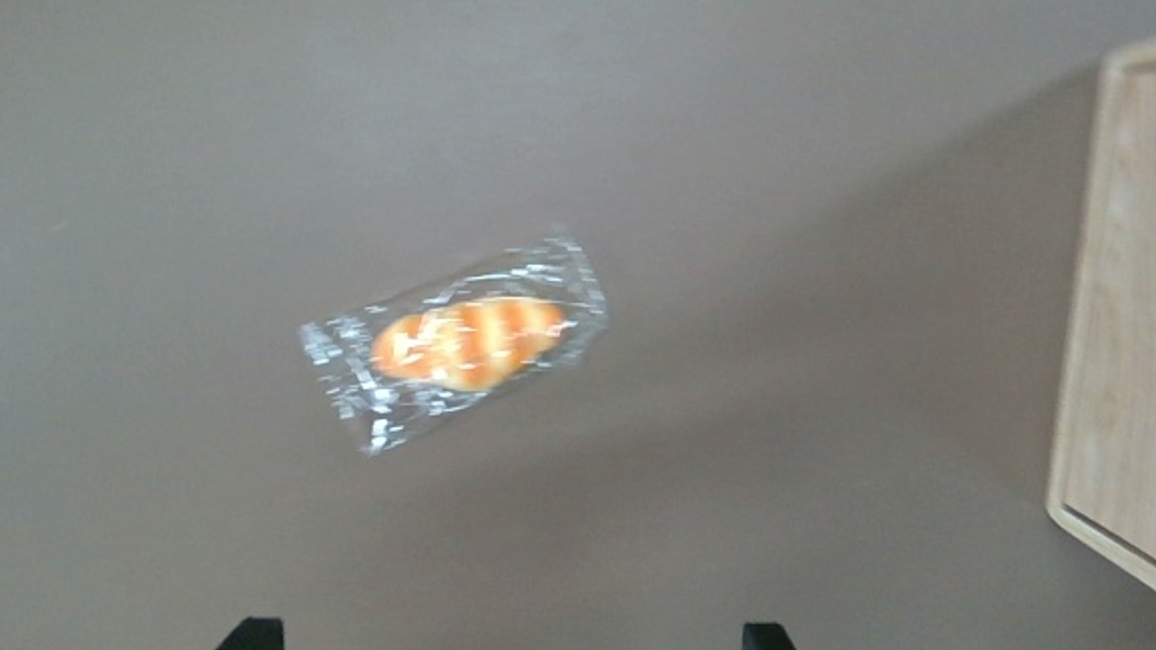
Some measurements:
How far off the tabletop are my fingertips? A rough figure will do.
395 millimetres

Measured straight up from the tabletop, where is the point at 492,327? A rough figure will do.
23 millimetres

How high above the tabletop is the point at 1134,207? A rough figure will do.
46 millimetres

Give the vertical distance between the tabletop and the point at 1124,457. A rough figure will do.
70 millimetres

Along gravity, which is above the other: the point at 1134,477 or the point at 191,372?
the point at 1134,477

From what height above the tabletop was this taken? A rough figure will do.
547 millimetres

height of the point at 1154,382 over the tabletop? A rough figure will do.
87 millimetres

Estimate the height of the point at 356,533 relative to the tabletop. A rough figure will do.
0 millimetres

